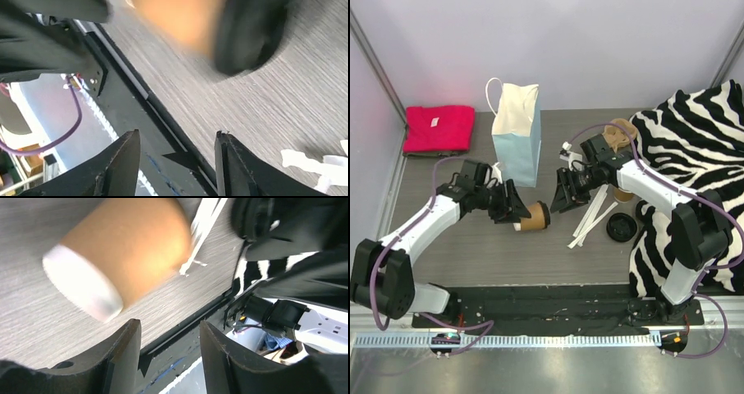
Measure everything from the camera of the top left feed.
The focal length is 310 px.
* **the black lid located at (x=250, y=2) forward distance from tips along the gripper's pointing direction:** 2.2 inches.
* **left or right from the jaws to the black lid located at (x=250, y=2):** Right.
